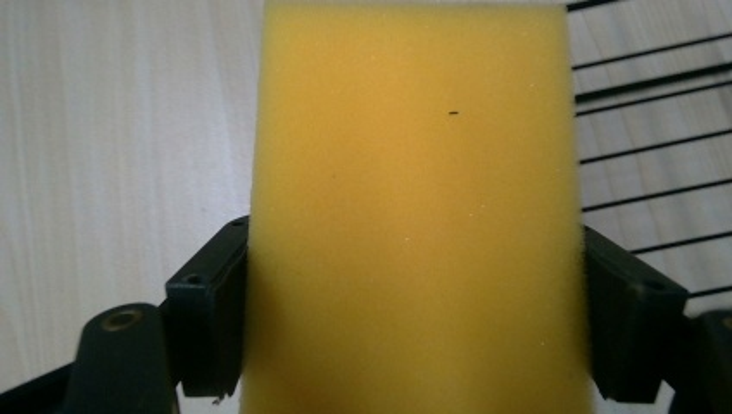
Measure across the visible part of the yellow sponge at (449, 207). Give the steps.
True span ≈ 6.8 cm
Opposite edges: (252, 207), (579, 207)
Apparent span = 579 − 252 = 327 px
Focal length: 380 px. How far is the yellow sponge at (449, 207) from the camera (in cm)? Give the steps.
Distance from the camera = focal length × true span / apparent span = 380 × 6.8 / 327 = 7.9 cm
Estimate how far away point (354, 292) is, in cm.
7.3
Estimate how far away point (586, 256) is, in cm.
7.7
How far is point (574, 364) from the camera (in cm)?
7.3
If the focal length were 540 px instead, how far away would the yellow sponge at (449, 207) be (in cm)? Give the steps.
Distance from the camera = focal length × true span / apparent span = 540 × 6.8 / 327 = 11.2 cm
